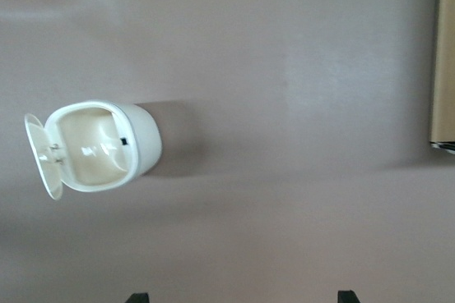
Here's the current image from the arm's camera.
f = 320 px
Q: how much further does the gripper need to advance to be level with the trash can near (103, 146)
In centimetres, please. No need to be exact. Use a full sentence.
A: For the fingertips to be even with the trash can near (103, 146), the arm must advance 35 centimetres.
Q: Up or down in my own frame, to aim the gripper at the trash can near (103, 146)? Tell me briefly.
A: It's up.
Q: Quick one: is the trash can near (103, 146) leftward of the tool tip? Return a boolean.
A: True
